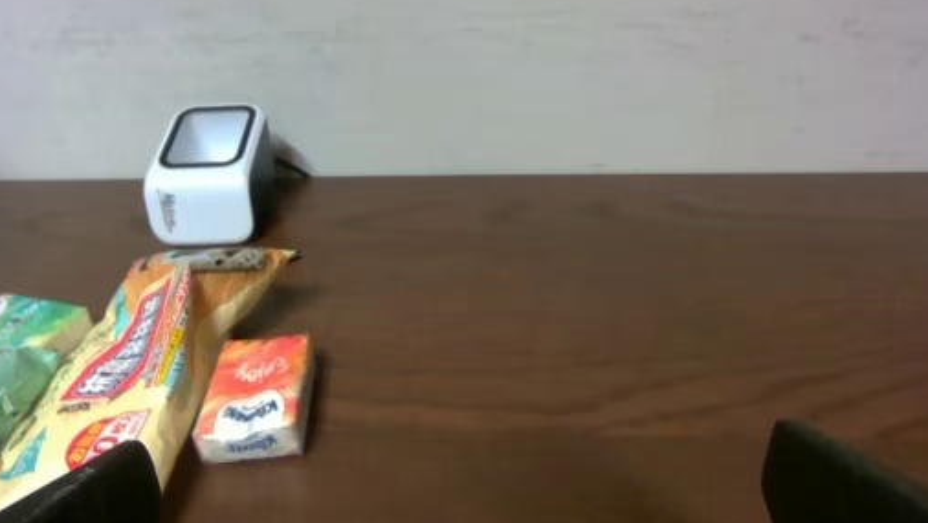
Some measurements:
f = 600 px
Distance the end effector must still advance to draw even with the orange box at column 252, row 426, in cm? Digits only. 16.1
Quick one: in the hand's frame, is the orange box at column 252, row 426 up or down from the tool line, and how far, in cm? down 12.0
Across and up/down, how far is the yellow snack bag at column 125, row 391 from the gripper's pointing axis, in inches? left 6.4 / down 4.2
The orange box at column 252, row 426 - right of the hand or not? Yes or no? No
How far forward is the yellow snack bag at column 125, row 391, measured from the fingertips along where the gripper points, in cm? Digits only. 17.3
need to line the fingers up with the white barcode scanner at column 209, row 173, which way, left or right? left
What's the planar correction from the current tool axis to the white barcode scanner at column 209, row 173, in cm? left 19.6 / down 5.7
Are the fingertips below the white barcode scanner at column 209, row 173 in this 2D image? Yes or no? Yes
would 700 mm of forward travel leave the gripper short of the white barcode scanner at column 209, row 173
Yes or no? No
